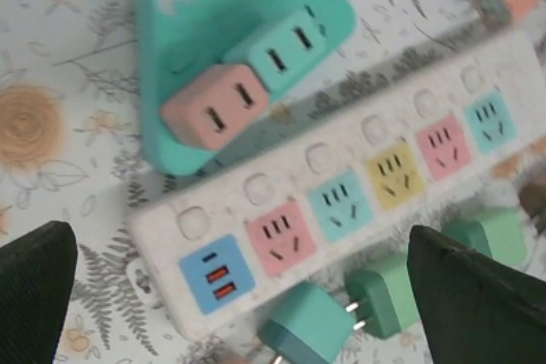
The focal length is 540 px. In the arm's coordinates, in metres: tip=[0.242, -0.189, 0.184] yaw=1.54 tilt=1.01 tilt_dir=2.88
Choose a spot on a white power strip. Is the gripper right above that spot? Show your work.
White power strip: at (232, 240)
Where the gripper would land: (150, 227)
Gap right in the picture ~ 0.045 m
Gap up in the picture ~ -0.008 m
Picture right, in the arm's axes = (cos(yaw), sin(yaw)) = (cos(1.54), sin(1.54)) = (0.031, 1.000)
Picture up, in the arm's axes = (-sin(yaw), cos(yaw)) = (-1.000, 0.031)
Move = gap right * picture right + gap up * picture up = 0.045 * (0.031, 1.000) + (-0.008) * (-1.000, 0.031) = (0.009, 0.045) m
Goal = tip + move = (0.242, -0.189) + (0.009, 0.045) = (0.251, -0.144) m
Length of the move = sqrt(0.009**2 + 0.045**2) = 0.046 m
Lined up (within 0.02 m)? 0.046 >= 0.02, so no
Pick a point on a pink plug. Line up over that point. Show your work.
Pink plug: at (207, 113)
Where the gripper would land: (150, 227)
Gap right in the picture ~ 0.017 m
Gap up in the picture ~ 0.052 m
Picture right, in the arm's axes = (cos(yaw), sin(yaw)) = (cos(1.54), sin(1.54)) = (0.031, 1.000)
Picture up, in the arm's axes = (-sin(yaw), cos(yaw)) = (-1.000, 0.031)
Move = gap right * picture right + gap up * picture up = 0.017 * (0.031, 1.000) + 0.052 * (-1.000, 0.031) = (-0.051, 0.019) m
Goal = tip + move = (0.242, -0.189) + (-0.051, 0.019) = (0.191, -0.170) m
Length of the move = sqrt((-0.051)**2 + 0.019**2) = 0.054 m
Lined up to begin with (within 0.02 m)? 0.054 >= 0.02, so no
